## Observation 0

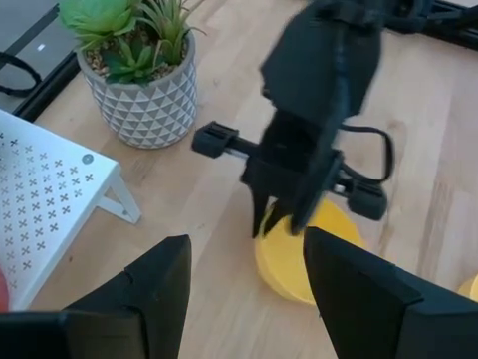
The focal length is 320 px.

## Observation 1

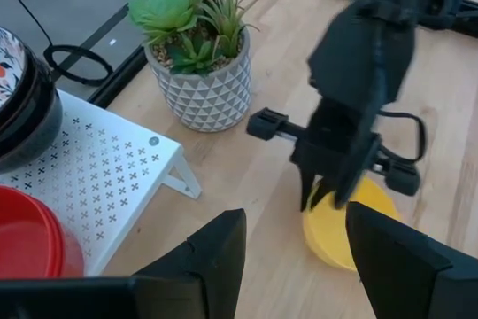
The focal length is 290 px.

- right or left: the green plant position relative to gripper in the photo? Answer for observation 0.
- left
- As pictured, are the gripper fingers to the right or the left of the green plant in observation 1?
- right
